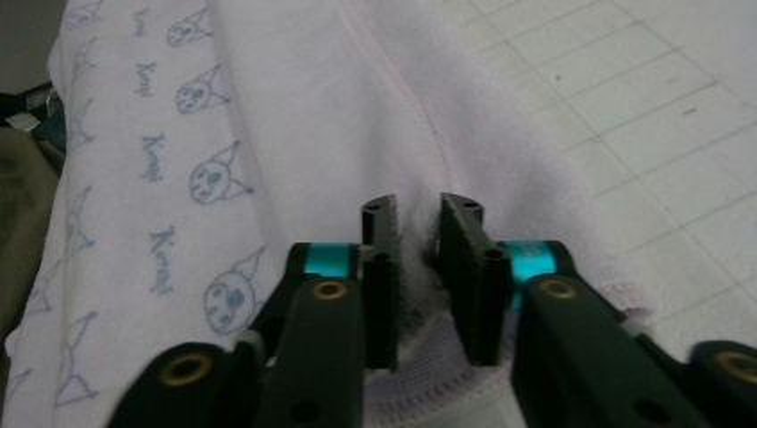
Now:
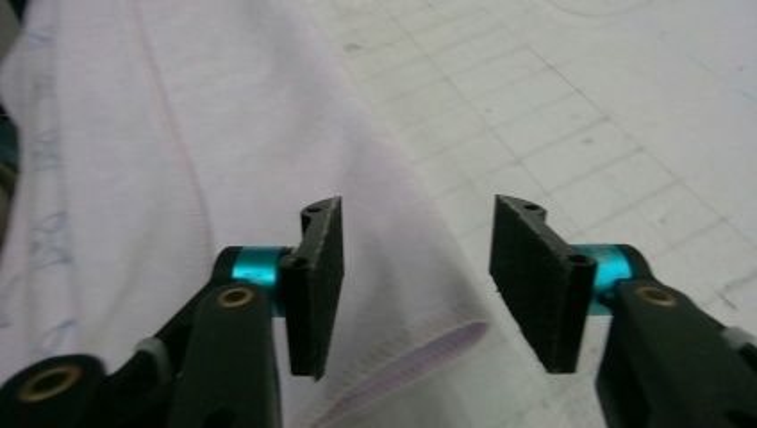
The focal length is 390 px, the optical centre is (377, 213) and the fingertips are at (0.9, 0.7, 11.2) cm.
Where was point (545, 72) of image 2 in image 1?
[631, 28]
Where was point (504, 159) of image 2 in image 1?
[580, 135]
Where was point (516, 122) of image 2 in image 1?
[595, 90]
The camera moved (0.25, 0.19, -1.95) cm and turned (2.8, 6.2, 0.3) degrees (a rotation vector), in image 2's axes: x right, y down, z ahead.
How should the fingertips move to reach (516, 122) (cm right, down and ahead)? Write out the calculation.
In image 1: (595, 90)
Lens distortion: small
With the camera's turn undone = (595, 90) rotated by (-2.8, -6.2, -0.3) degrees = (540, 115)
Parallax in x = 540 - 516 = 24 px
Pixels from centre = 540 - 377 = 163 px
Depth = (focal length · move right - pixels from centre · move ahead) / parallax = (390 · 0.25 - 163 · (-1.95)) / 24 = (97.5 - (-317.85)) / 24 = 415.35 / 24 = 17.3 cm
Right of the camera = (x - centre x) · depth / focal length = (516 - 377) · 17.3 / 390 = 6.2 cm
Down from the camera = (y - centre y) · depth / focal length = (122 - 213) · 17.3 / 390 = -4.0 cm
From the fingertips = (right, down, depth) - fingertips = (6.2, -4.0, 17.3) - (0.9, 0.7, 11.2) = (5.3, -4.7, 6.1) cm
Between the fingers? no
